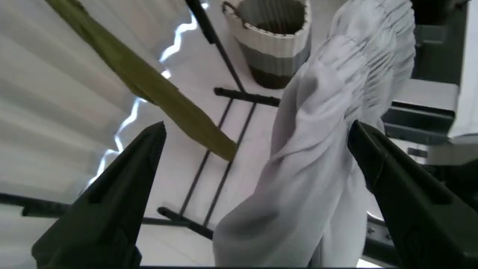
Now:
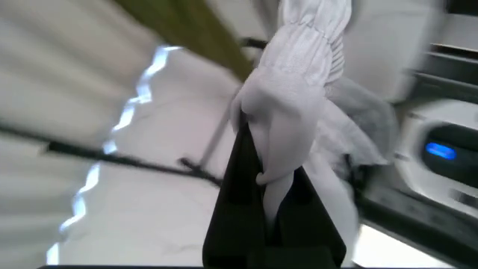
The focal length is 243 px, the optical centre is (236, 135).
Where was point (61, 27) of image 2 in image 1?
[32, 89]
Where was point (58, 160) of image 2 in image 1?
[20, 225]
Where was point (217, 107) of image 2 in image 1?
[191, 154]
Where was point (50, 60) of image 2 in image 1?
[18, 121]
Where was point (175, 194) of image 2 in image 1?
[153, 247]
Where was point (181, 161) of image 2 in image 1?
[158, 211]
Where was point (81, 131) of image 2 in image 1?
[49, 191]
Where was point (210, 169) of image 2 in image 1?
[188, 217]
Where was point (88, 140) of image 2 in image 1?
[56, 199]
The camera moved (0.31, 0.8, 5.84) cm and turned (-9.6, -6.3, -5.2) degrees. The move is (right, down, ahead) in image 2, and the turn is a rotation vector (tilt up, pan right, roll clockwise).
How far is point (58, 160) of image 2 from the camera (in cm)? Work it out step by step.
In image 1: (20, 225)
Lens distortion: small
Corrected for the turn = (20, 225) rotated by (9.6, 6.3, 5.2) degrees = (66, 159)
Disparity in x = 66 - 58 = 8 px, too small to triangulate
Depth ≈ 125.3 cm
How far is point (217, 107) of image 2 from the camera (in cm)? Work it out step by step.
In image 1: (191, 154)
Lens distortion: small
Corrected for the turn = (191, 154) rotated by (9.6, 6.3, 5.2) degrees = (218, 110)
Disparity in y = 110 - 107 = 3 px, too small to triangulate
Depth ≈ 128.9 cm
